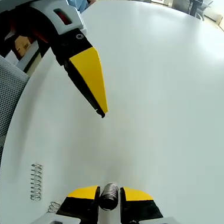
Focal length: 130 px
1. Is the separation between the point at x=137, y=84 and the camera under 36 cm? Answer yes or no.
yes
2. Report the point-to-point distance between the metal pin near x=109, y=196 and the point at x=127, y=45. Use a full sentence.
The actual distance between the metal pin near x=109, y=196 and the point at x=127, y=45 is close to 25.1 cm.
3. How far into the scene is the metal pin near x=109, y=196, counting from the camera? Use a full sentence.
The distance between the lens and the metal pin near x=109, y=196 is 8.4 cm.
